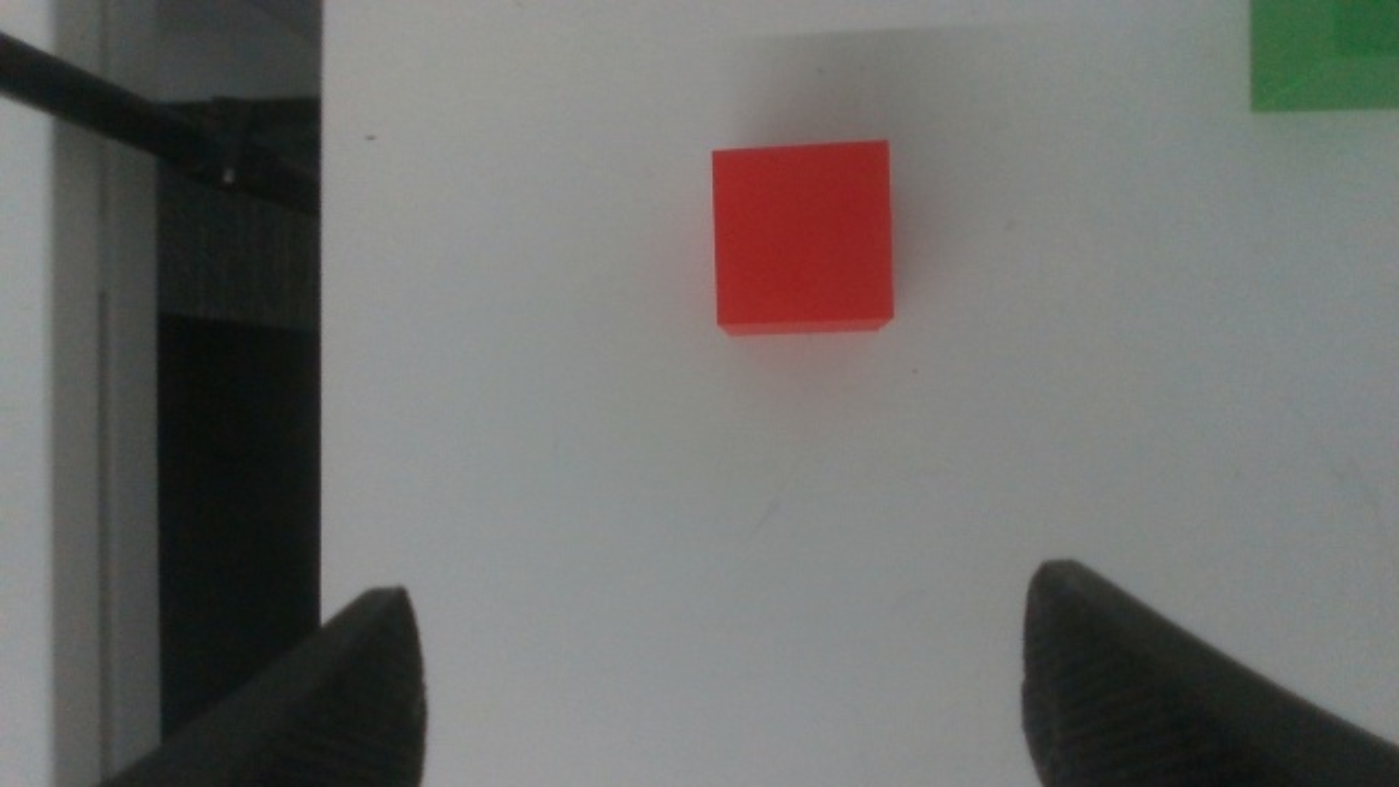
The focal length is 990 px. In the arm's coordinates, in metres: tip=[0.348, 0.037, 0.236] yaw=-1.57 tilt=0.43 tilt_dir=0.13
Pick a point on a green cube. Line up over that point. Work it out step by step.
Green cube: pixel (1323, 55)
Spot straight below the gripper: (757, 526)
Gap right in the picture ≈ 0.159 m
Gap up in the picture ≈ 0.129 m
Picture right, in the arm's axes = (cos(yaw), sin(yaw)) = (cos(-1.57), sin(-1.57)) = (0.001, -1.000)
Picture up, in the arm's axes = (-sin(yaw), cos(yaw)) = (1.000, 0.001)
Move = gap right × picture right + gap up × picture up = 0.159 × (0.001, -1.000) + 0.129 × (1.000, 0.001) = (0.129, -0.159) m
Goal = tip + move = (0.348, 0.037) + (0.129, -0.159) = (0.477, -0.122) m
Length of the move = √(0.129² + (-0.159)²) = 0.205 m
Already lined up (within 0.02 m)? 0.205 ≥ 0.02, so no
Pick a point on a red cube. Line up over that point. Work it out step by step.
Red cube: pixel (807, 237)
Spot straight below the gripper: (757, 526)
Gap right in the picture ≈ 0.017 m
Gap up in the picture ≈ 0.083 m
Picture right, in the arm's axes = (cos(yaw), sin(yaw)) = (cos(-1.57), sin(-1.57)) = (0.001, -1.000)
Picture up, in the arm's axes = (-sin(yaw), cos(yaw)) = (1.000, 0.001)
Move = gap right × picture right + gap up × picture up = 0.017 × (0.001, -1.000) + 0.083 × (1.000, 0.001) = (0.083, -0.017) m
Goal = tip + move = (0.348, 0.037) + (0.083, -0.017) = (0.431, 0.020) m
Length of the move = √(0.083² + (-0.017)²) = 0.085 m
Already lined up (within 0.02 m)? 0.085 ≥ 0.02, so no
